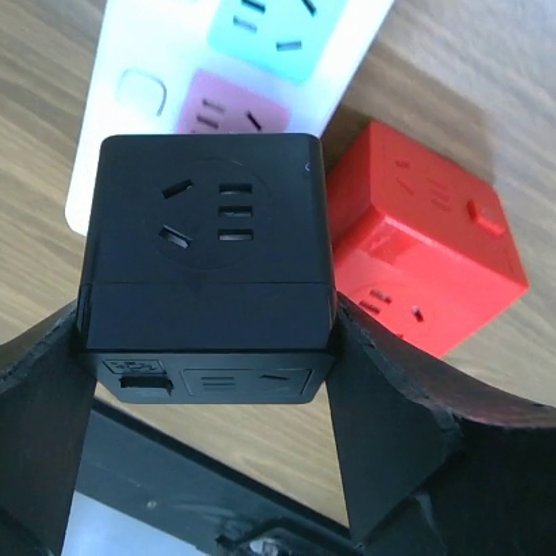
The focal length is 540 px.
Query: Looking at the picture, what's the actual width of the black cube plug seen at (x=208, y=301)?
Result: 5.7 centimetres.
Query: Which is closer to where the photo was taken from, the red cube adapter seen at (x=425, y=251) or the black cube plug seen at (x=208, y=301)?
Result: The black cube plug.
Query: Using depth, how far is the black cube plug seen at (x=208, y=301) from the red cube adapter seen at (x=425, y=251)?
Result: 7.4 centimetres.
